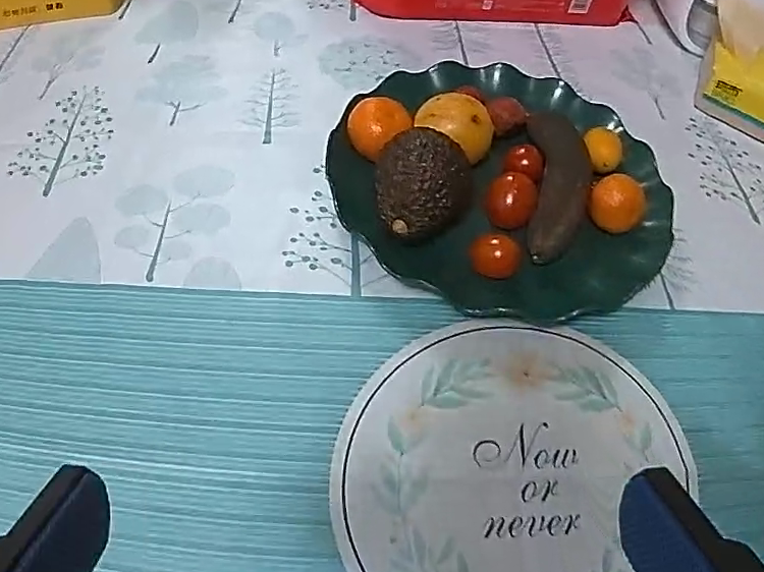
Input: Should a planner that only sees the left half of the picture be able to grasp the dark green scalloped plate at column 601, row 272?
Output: no
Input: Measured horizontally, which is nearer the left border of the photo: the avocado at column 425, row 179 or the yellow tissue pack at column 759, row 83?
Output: the avocado
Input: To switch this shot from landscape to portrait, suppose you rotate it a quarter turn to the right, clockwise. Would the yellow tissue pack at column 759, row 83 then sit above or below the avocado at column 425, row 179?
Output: below
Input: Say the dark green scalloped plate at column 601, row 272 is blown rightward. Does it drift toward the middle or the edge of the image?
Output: the edge
